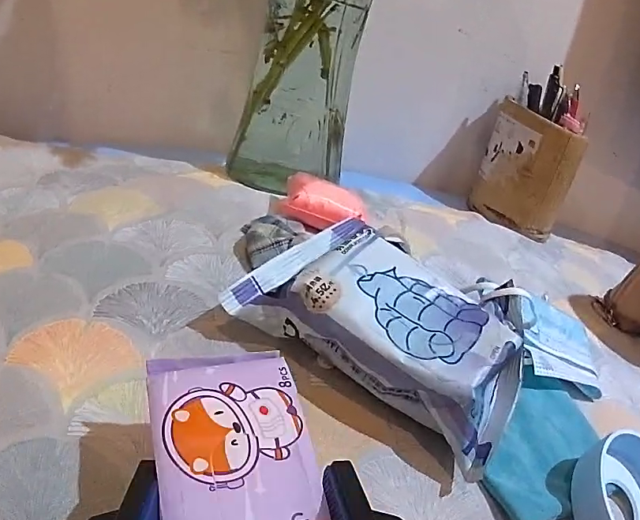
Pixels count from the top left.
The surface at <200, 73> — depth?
15.5 in

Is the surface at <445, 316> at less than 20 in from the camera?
yes

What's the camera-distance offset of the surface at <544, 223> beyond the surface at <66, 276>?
9.1 in

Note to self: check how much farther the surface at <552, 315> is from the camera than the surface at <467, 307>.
2.8 in

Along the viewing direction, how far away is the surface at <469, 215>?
17.2 in

